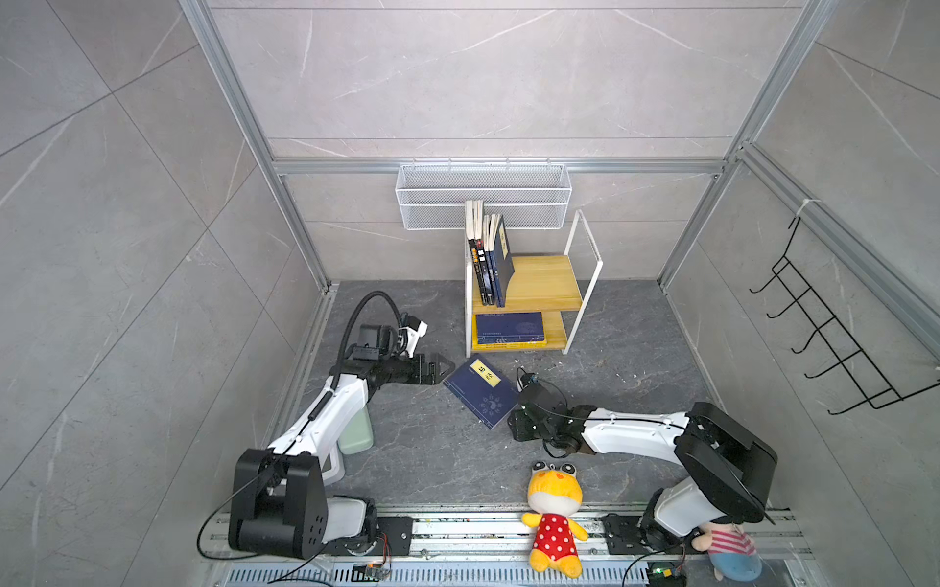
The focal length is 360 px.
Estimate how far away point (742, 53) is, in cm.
76.9
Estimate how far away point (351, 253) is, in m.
1.184
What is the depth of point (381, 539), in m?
0.740
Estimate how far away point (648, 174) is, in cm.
98.0
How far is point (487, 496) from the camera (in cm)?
80.7
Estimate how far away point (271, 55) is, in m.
0.763
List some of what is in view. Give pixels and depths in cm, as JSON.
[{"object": "blue book hidden under Lunyu", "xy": [513, 326], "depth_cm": 99.0}, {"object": "black wolf cover book", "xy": [483, 260], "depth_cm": 77.7}, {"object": "blue book", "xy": [490, 221], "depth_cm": 81.6}, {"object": "black wire hook rack", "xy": [879, 393], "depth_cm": 59.0}, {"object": "white wooden two-tier shelf", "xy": [512, 303], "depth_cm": 89.9}, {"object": "yellow plush toy red dress", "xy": [554, 492], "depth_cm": 73.2}]
